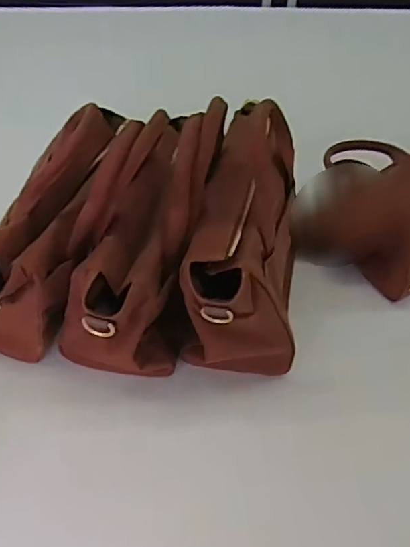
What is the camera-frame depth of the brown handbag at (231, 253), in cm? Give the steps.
Opposite edges: (245, 105), (245, 372)
Physical size across the view ≈ 27.5 cm
Size in the image = 372 - 105 = 267 px
Focal length ≈ 530 px
Distance = focal length * physical size / size in the image = 530 * 27.5 / 267 = 54.6 cm
